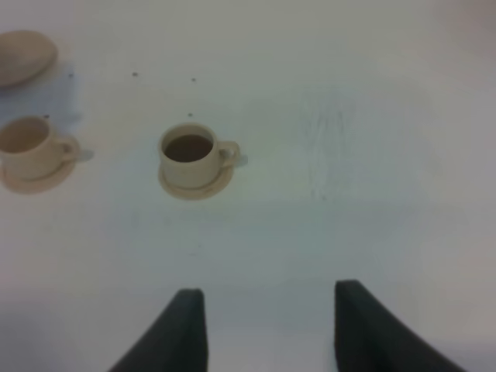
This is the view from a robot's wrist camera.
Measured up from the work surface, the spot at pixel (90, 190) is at 0 cm.
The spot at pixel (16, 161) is 4 cm above the work surface.
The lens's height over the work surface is 37 cm.
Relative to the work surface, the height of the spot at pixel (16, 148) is 3 cm.
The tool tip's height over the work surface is 25 cm.
